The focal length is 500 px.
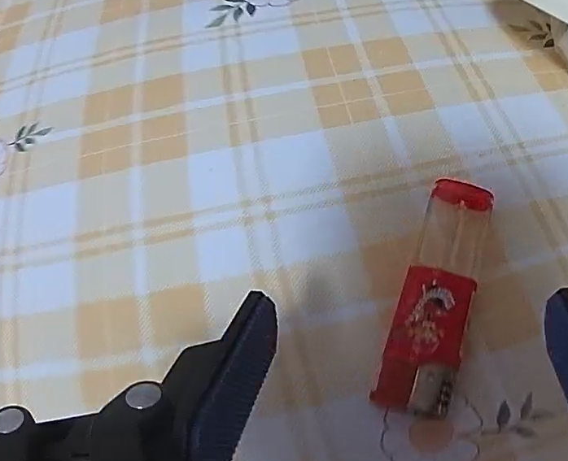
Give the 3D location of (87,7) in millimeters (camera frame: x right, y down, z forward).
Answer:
(-122, -122, 257)

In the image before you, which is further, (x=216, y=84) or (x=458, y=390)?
(x=216, y=84)

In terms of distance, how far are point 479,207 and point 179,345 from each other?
0.115m

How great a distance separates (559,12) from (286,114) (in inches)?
4.75

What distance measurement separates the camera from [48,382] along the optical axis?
0.516ft

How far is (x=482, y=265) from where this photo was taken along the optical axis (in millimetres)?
164

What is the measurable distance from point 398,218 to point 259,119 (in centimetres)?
7.1

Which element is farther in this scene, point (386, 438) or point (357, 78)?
point (357, 78)

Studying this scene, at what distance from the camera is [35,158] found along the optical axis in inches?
8.06

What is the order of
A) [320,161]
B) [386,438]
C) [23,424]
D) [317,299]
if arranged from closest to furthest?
[23,424], [386,438], [317,299], [320,161]

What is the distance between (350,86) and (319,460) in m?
0.150

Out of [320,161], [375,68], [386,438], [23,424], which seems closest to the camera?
[23,424]

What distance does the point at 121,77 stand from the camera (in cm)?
22.4

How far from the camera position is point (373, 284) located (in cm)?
16.5

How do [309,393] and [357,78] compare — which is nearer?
[309,393]

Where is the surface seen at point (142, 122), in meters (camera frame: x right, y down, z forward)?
(-0.063, -0.044, 0.209)

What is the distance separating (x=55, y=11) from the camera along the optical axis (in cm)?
25.9

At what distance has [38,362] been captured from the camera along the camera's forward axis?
161 millimetres

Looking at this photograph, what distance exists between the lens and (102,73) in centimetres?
22.6

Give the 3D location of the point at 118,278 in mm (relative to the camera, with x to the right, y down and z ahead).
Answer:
(-61, 18, 175)

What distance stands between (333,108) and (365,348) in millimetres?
101

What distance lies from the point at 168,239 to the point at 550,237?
141 mm

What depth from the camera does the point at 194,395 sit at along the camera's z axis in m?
0.077
